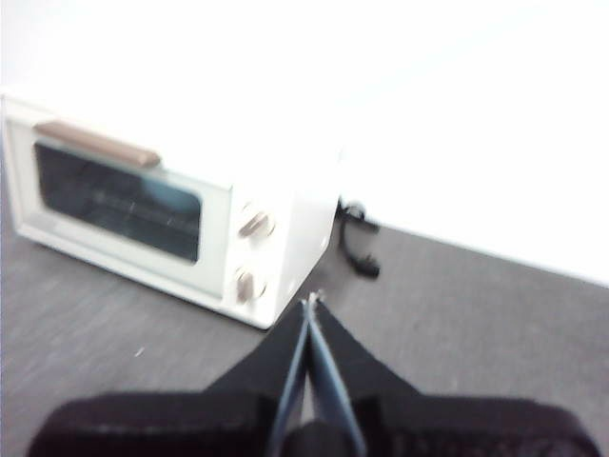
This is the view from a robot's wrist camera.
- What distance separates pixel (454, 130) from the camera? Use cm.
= 72.0
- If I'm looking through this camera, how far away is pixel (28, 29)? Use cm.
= 90.3
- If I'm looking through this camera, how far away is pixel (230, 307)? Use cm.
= 47.6
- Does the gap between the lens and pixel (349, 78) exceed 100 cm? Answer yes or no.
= no
